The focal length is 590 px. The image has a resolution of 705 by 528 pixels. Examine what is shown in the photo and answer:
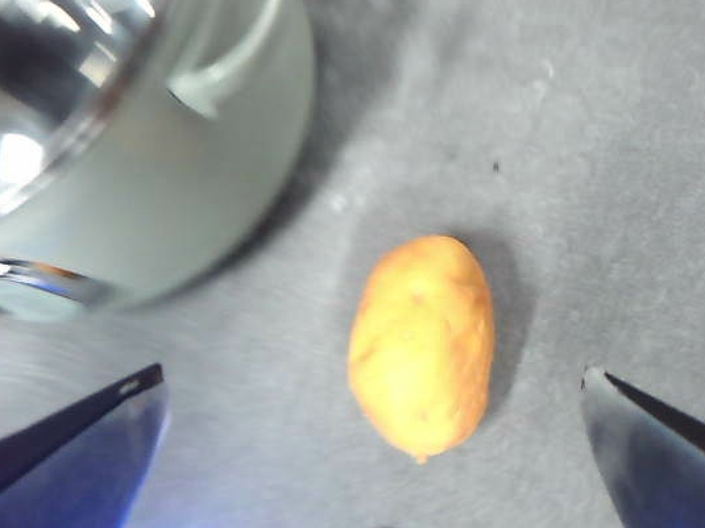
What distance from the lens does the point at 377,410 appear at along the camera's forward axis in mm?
242

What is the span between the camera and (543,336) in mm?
275

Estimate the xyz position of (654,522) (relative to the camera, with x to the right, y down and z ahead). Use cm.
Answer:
(5.2, 4.4, 10.1)

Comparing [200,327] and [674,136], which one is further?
[200,327]

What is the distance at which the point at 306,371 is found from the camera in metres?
0.312

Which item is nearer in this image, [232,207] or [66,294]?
[66,294]

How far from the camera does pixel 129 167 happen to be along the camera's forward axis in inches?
9.23

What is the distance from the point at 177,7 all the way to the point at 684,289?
0.782 feet

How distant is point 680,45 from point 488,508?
0.782 feet

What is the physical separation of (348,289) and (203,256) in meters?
0.076

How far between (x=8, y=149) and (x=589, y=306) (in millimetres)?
330

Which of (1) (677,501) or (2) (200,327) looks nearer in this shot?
(1) (677,501)

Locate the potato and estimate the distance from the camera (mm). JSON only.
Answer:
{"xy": [422, 344], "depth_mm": 234}

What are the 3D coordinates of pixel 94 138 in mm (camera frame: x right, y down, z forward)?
(-92, -45, 218)

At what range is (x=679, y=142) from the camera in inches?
10.75

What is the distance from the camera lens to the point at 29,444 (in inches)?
3.67

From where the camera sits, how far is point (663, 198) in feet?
0.885

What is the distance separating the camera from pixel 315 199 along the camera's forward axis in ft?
1.099
